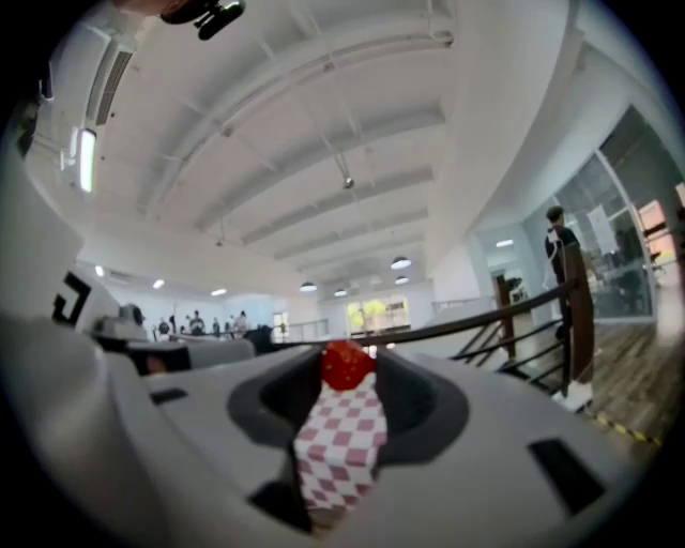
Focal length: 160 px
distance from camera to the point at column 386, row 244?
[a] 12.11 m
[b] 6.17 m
b

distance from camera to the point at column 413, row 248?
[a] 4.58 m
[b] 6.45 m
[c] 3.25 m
b

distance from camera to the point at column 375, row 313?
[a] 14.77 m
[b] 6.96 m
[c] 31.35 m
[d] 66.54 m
b

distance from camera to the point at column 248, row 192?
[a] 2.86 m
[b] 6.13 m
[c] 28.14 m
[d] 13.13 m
a

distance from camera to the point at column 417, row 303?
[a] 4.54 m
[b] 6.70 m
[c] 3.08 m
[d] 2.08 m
b

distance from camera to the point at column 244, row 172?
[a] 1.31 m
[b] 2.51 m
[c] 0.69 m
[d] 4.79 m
b

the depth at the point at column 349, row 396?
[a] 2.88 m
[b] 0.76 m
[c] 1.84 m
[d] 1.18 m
b

